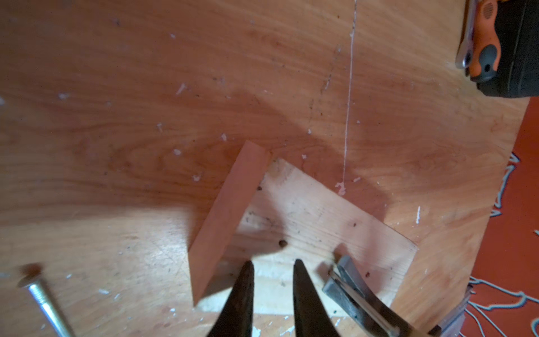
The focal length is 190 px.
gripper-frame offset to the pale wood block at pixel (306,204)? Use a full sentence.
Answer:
The end effector reaches the pale wood block at pixel (306,204) with its fingertips after moving 1.9cm to the right, 2.0cm up and 2.4cm forward.
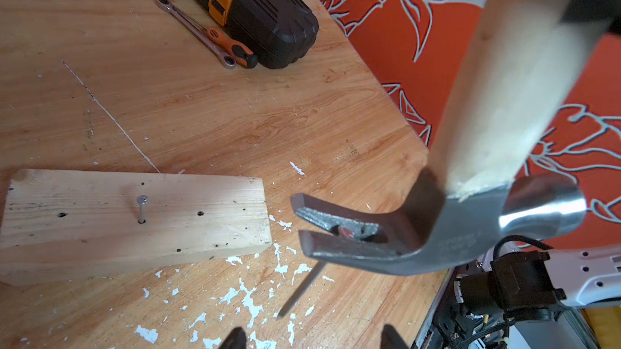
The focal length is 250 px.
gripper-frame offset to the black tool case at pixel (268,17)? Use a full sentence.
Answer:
The end effector reaches the black tool case at pixel (268,17) with its fingertips after moving 7.2cm to the left, 14.5cm up and 41.8cm forward.
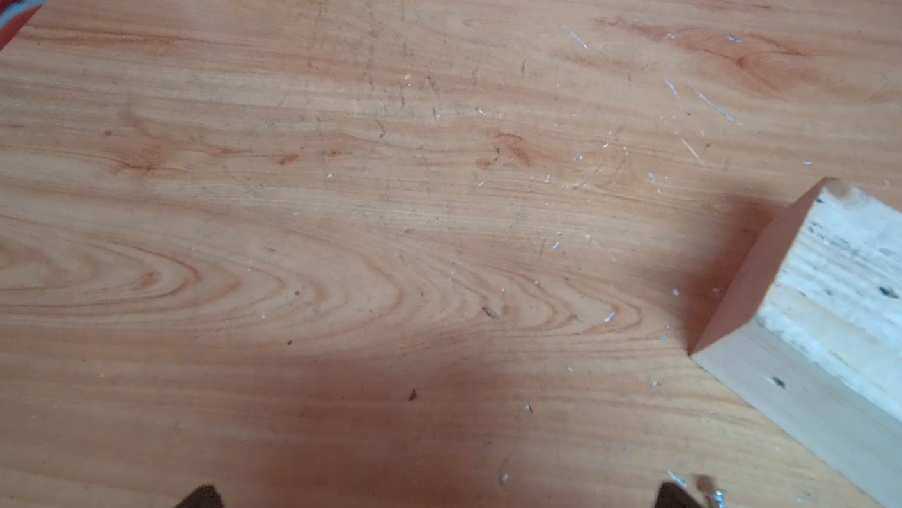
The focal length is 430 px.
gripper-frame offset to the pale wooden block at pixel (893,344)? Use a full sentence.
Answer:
The end effector reaches the pale wooden block with its fingertips after moving 14.4cm to the right, 0.5cm up and 4.8cm forward.
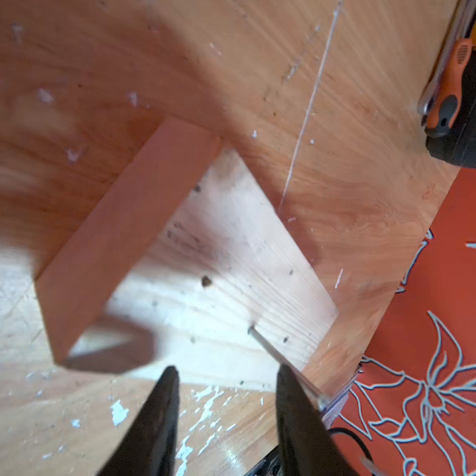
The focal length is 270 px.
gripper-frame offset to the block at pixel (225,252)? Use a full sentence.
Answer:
The end effector reaches the block at pixel (225,252) with its fingertips after moving 0.1cm to the left, 3.3cm up and 2.6cm forward.
